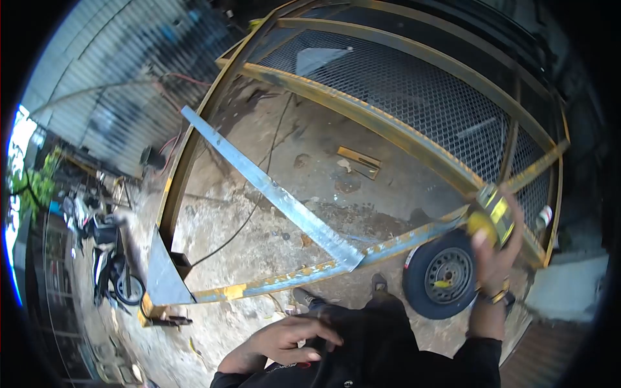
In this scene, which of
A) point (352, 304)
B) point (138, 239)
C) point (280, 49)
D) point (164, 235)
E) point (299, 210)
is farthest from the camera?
point (138, 239)

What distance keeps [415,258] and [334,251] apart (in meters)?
0.97

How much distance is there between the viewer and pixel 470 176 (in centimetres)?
42.6

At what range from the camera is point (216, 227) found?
62.90 inches

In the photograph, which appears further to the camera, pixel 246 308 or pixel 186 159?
pixel 246 308

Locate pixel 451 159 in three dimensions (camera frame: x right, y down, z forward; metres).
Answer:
(0.402, -0.120, 0.455)

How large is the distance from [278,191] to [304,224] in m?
0.08

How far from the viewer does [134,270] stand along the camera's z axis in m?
1.59

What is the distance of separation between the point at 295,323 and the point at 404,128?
1.851ft

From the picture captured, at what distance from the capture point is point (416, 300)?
3.321ft

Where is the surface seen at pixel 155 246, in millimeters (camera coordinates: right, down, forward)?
(-547, 156, 530)

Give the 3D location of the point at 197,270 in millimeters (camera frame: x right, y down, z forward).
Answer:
(-1024, 625, 1514)

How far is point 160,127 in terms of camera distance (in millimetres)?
1732

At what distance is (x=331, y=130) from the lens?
1.51 metres

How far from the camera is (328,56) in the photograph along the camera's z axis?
0.80m

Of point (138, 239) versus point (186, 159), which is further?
point (138, 239)

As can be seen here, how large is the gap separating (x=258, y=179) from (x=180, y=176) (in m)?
0.47

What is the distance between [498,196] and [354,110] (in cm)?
54.4

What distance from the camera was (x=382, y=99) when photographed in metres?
0.66

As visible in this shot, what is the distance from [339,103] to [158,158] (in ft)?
7.46

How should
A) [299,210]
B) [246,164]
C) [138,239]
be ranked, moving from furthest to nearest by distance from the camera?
[138,239] → [246,164] → [299,210]

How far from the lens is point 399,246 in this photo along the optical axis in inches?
14.47
